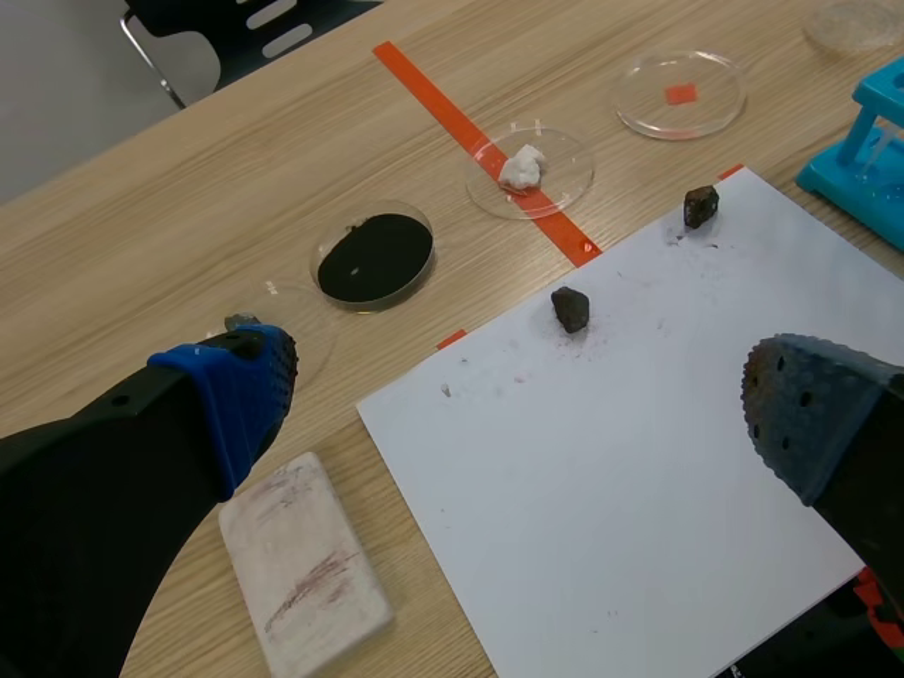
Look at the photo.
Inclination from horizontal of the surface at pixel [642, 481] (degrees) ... 1
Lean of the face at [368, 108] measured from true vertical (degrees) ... 90
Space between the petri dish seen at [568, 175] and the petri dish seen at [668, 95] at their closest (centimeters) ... 3.7
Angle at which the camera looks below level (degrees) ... 57
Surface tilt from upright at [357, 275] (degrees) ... 87
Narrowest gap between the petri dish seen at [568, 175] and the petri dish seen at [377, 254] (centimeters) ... 3.7
